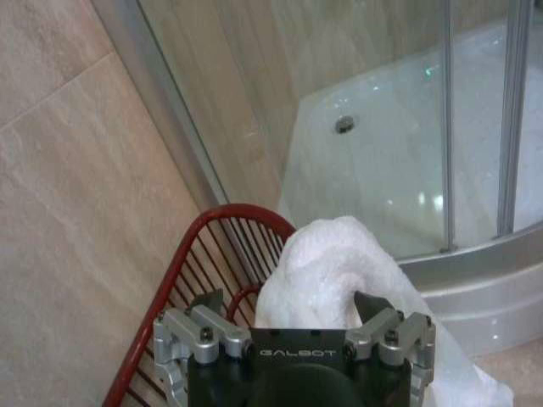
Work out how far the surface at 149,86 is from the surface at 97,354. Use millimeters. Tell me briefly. Measured point to point, the surface at 149,86 and the surface at 97,354 are 250 millimeters apart.
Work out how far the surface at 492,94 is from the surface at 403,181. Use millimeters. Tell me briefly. Measured point to point, the surface at 492,94 and the surface at 403,181 are 129 millimeters apart.
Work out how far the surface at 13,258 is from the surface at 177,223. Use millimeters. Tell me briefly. Measured point to point, the surface at 13,258 and the surface at 177,223 are 194 millimeters apart.
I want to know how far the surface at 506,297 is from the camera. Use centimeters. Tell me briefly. From the lens, the surface at 506,297 is about 45.7 centimeters away.
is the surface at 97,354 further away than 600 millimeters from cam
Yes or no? no
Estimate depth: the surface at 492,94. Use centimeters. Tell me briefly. The range from the camera to the surface at 492,94 is 34.5 centimeters.
